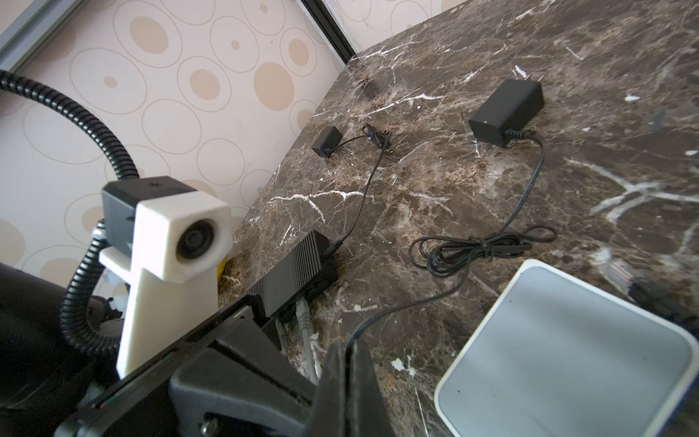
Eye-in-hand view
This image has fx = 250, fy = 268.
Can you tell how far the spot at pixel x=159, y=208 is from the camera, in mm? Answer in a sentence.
The spot at pixel x=159, y=208 lies at roughly 98 millimeters from the camera.
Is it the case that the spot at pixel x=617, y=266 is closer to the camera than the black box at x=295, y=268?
Yes
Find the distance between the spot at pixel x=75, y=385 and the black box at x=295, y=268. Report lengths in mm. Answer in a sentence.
The distance separating the spot at pixel x=75, y=385 and the black box at x=295, y=268 is roughly 183 millimeters.
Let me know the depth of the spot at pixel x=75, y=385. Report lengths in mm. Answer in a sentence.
The scene depth at the spot at pixel x=75, y=385 is 134 millimeters.
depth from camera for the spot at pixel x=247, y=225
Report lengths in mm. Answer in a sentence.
The scene depth at the spot at pixel x=247, y=225 is 546 millimeters.
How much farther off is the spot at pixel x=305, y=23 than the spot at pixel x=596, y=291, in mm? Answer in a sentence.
From the viewpoint, the spot at pixel x=305, y=23 is farther than the spot at pixel x=596, y=291 by approximately 517 millimeters.
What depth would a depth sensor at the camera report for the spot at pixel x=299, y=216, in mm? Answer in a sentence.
The photo places the spot at pixel x=299, y=216 at a depth of 408 millimeters.
